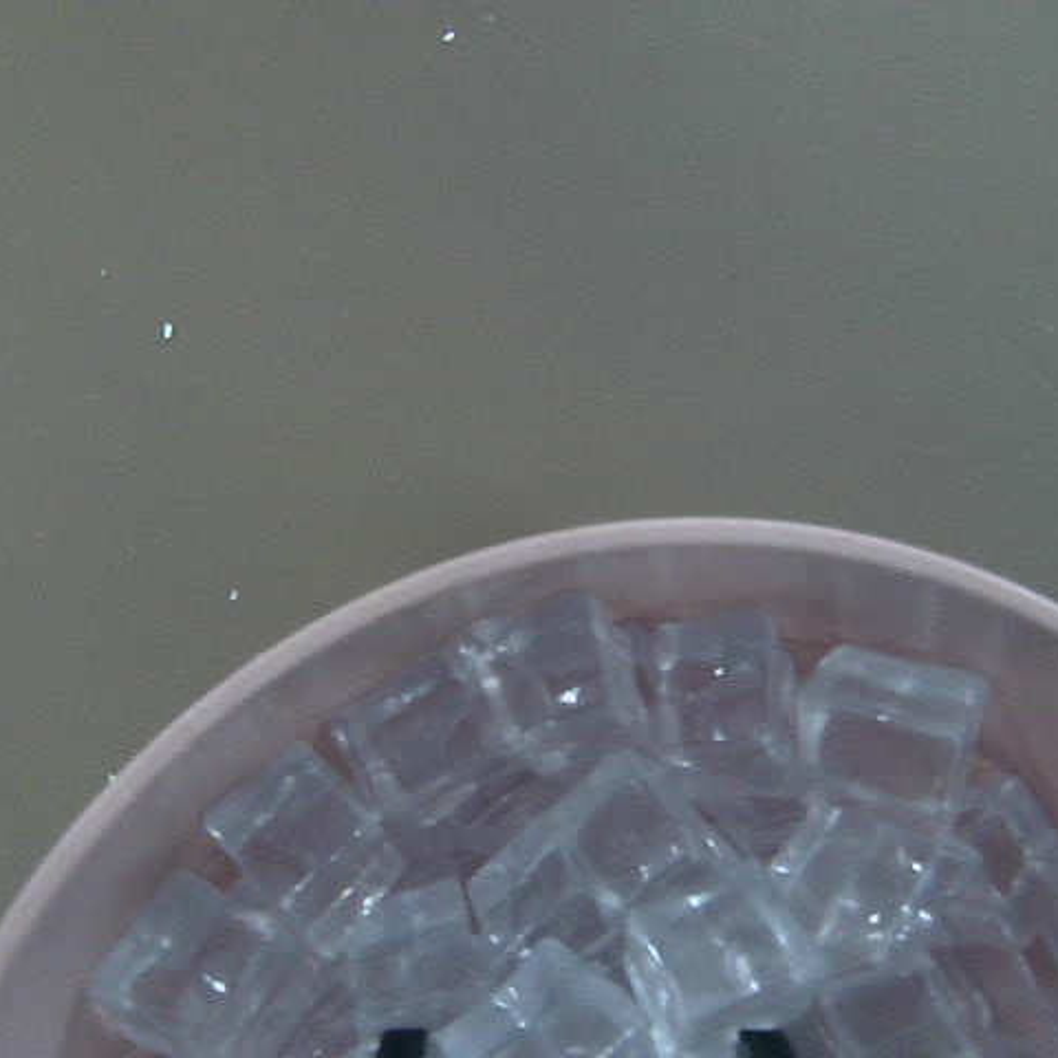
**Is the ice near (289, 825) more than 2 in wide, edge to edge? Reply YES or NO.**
NO

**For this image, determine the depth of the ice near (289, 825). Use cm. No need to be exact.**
Somewhere near 15 cm.

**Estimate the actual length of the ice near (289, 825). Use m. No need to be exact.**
I'd guess 0.03 m.

